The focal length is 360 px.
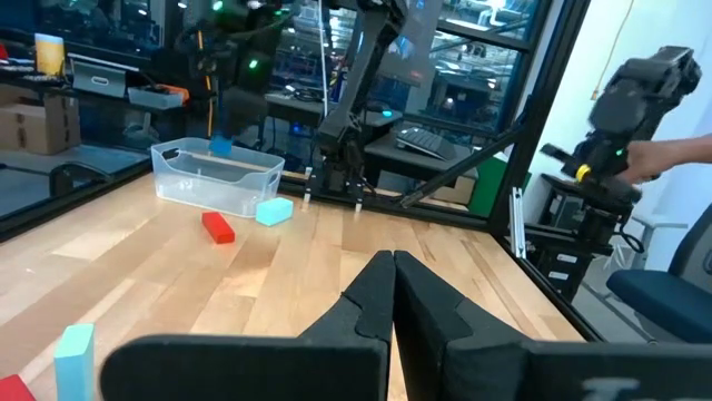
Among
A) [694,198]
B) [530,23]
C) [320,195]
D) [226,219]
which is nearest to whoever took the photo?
[226,219]

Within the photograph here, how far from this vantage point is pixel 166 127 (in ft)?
6.73

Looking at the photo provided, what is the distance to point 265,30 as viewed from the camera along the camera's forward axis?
0.52 metres

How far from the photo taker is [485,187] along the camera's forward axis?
1.01 m

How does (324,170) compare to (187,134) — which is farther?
(187,134)

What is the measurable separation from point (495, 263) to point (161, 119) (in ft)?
6.54

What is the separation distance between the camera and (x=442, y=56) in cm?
334.4

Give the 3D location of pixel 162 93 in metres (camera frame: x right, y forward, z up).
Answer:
(-1.041, 1.891, 0.587)

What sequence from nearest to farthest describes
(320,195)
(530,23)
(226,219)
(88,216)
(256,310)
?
(256,310) → (88,216) → (226,219) → (320,195) → (530,23)

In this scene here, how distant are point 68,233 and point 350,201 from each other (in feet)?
1.53

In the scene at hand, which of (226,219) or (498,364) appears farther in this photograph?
(226,219)

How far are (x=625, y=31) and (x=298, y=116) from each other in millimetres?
2899

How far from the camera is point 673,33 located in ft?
8.73

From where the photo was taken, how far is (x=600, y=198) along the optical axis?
0.76 meters

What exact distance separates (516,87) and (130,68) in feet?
10.20

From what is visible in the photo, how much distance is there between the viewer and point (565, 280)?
2.709ft

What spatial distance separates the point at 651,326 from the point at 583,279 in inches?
33.04

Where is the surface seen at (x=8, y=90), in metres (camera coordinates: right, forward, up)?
(-2.938, 2.984, 0.946)

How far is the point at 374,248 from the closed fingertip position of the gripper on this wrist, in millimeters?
491

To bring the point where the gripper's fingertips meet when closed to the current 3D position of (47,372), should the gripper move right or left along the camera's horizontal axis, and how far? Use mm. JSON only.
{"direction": "left", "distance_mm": 243}

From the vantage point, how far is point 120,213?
52.1cm

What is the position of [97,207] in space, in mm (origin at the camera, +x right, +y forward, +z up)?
(-384, 522, -6)

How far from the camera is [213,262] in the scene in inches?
17.92

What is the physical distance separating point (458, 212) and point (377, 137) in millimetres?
486

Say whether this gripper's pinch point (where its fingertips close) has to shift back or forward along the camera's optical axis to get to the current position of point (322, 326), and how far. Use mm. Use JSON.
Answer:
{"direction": "back", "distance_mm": 48}

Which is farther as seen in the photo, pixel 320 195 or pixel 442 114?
pixel 442 114

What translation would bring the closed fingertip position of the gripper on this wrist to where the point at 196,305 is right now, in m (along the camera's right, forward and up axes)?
(-0.179, 0.261, -0.086)
